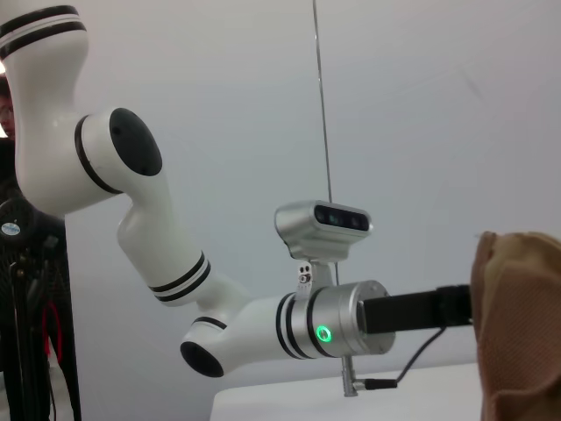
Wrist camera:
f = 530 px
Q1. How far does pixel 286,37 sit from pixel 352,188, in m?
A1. Pixel 352,188 and pixel 286,37 are 0.260 m apart.

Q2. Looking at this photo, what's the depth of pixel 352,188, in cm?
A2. Pixel 352,188 is at a depth of 84.3 cm.

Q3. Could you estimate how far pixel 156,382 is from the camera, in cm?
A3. The depth of pixel 156,382 is 82.3 cm.

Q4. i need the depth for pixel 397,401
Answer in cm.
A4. Pixel 397,401 appears at a camera distance of 73.9 cm.

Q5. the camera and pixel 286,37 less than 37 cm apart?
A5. no

